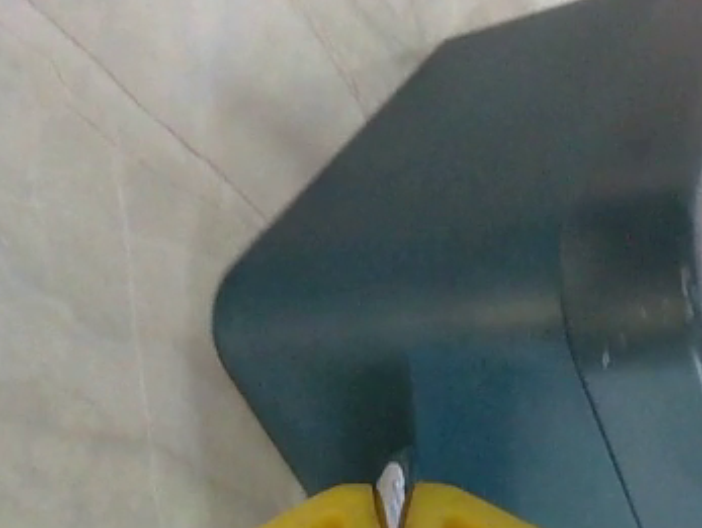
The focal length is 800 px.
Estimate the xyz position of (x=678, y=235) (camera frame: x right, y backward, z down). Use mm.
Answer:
(37, -87, -3)

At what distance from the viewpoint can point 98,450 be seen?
4.24 inches

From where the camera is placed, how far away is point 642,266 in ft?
0.288

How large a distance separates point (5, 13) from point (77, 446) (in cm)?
5.7

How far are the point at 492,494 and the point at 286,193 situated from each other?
0.064 m

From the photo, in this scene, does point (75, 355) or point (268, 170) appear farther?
point (268, 170)

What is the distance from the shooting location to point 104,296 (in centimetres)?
11.1

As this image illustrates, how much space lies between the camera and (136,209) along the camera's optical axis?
0.117 meters

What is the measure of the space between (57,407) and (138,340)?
0.051ft

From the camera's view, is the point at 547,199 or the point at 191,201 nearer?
the point at 547,199

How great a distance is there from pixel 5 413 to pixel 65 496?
0.54 inches

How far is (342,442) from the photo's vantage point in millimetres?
123

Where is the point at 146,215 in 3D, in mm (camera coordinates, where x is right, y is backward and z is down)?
(-30, -119, -7)

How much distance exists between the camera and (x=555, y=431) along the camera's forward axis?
0.328 feet

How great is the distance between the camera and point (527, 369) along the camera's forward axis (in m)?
0.097

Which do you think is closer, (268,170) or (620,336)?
(620,336)

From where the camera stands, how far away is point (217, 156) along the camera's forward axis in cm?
13.2

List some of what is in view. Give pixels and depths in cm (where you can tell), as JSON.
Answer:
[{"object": "key", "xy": [393, 496]}, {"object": "blue starry-painting tin", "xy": [559, 355], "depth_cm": 9.3}]
